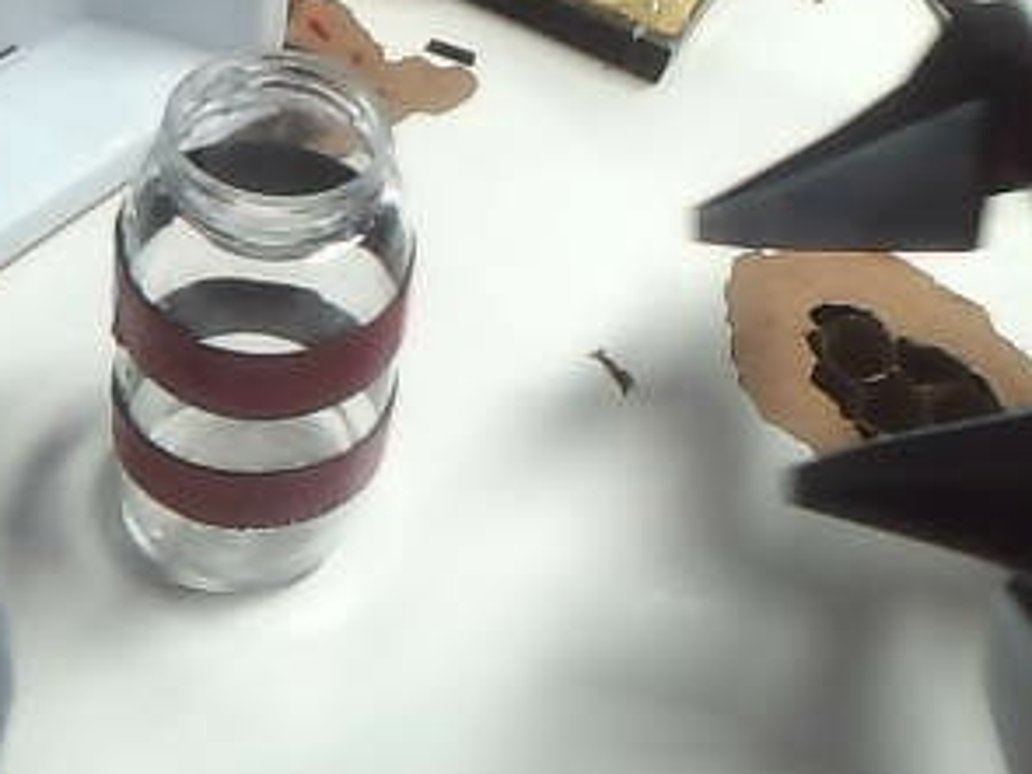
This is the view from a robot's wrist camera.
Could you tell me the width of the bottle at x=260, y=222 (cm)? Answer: 5.7 cm
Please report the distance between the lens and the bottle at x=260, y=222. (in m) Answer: 0.301 m
